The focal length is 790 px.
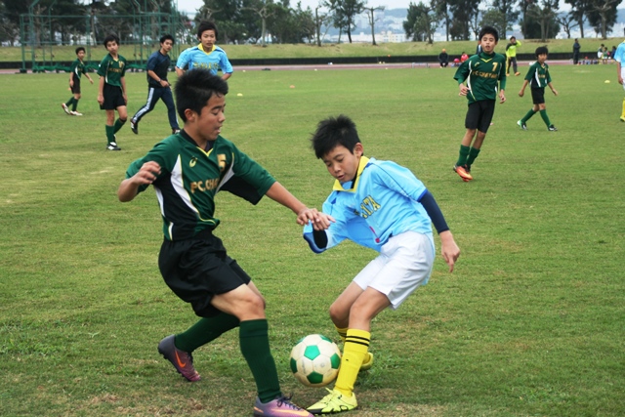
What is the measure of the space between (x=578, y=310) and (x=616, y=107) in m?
17.2

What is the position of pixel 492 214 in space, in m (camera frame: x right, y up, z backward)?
(1.97, -0.06, -8.66)

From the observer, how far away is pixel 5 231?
805cm

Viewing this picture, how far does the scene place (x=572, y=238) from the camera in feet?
24.5

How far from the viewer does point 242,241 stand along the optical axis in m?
7.60

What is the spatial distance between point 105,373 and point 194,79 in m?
1.72

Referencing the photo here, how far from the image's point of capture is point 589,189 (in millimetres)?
9891

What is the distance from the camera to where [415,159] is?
1247 centimetres

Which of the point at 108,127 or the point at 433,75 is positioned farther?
the point at 433,75

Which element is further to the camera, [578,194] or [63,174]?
[63,174]

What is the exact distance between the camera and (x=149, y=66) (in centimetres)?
1495

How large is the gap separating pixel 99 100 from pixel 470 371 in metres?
11.9

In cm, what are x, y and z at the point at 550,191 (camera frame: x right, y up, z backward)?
(294, 21, -981)

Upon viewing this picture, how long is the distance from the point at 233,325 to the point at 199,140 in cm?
101

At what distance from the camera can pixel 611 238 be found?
741 centimetres

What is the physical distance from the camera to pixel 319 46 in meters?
79.1

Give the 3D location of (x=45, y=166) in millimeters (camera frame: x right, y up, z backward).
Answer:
(-4161, 654, -12352)

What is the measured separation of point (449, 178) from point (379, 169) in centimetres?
679

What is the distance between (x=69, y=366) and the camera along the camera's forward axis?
454 cm

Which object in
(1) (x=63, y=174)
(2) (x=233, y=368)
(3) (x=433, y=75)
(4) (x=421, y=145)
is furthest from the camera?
(3) (x=433, y=75)

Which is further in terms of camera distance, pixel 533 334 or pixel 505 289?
pixel 505 289

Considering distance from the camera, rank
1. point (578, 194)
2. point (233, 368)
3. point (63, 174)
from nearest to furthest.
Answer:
point (233, 368) < point (578, 194) < point (63, 174)

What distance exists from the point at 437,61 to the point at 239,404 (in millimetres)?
62889
